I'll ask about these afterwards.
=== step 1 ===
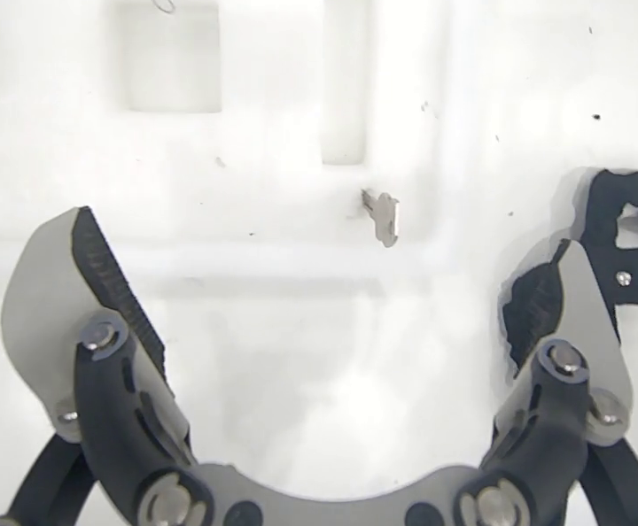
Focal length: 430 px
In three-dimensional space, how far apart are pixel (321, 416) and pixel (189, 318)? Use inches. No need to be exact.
around 4 inches
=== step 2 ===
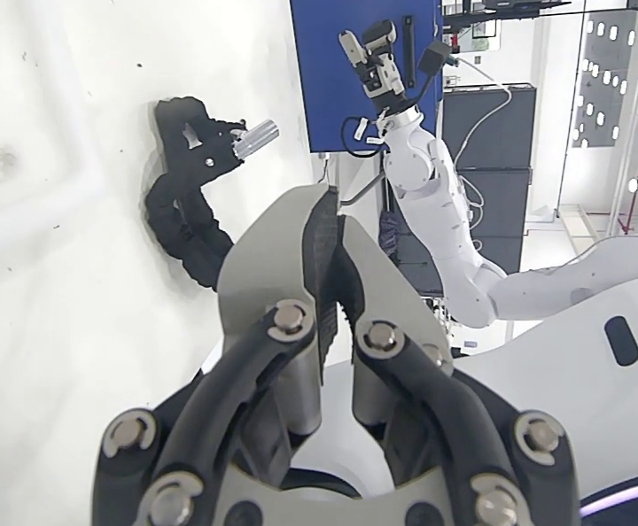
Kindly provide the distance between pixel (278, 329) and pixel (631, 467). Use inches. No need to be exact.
around 16 inches
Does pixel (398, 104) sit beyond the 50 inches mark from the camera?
no
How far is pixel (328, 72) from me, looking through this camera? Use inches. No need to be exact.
around 34 inches
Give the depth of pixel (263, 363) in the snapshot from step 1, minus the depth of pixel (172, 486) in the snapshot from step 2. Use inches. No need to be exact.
8 inches
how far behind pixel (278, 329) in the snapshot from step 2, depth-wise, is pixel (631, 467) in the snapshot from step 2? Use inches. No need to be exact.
around 10 inches
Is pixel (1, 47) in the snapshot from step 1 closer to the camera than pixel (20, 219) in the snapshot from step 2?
yes
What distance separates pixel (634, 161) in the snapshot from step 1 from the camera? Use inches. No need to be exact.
around 10 inches
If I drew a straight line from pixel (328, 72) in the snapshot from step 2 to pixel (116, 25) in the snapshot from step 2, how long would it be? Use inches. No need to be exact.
around 25 inches
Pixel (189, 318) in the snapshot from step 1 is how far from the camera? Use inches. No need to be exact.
around 10 inches
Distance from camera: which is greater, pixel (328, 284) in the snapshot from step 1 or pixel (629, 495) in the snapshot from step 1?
pixel (328, 284) in the snapshot from step 1
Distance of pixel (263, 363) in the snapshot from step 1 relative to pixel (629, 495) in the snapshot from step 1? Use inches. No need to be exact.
around 9 inches
